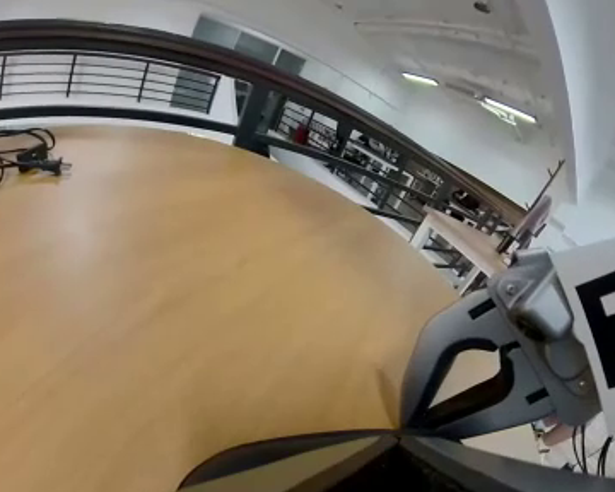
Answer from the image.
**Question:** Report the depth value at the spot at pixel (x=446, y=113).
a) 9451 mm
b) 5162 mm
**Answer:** b) 5162 mm

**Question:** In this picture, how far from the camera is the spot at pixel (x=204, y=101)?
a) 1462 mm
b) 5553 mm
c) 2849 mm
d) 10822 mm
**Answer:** b) 5553 mm

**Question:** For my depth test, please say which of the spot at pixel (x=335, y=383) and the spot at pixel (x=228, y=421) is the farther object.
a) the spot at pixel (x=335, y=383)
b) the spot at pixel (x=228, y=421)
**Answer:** a) the spot at pixel (x=335, y=383)

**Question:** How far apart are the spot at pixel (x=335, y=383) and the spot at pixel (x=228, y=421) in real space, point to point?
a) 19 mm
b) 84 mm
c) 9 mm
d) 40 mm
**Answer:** b) 84 mm

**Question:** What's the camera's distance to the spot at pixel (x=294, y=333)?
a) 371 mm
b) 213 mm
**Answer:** b) 213 mm

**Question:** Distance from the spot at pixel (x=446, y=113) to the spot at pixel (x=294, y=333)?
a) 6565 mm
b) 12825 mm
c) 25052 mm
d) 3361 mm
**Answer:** a) 6565 mm

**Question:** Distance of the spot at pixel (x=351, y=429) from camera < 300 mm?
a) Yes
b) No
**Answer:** a) Yes

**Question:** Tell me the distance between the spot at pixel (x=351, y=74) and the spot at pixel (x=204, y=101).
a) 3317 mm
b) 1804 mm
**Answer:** a) 3317 mm

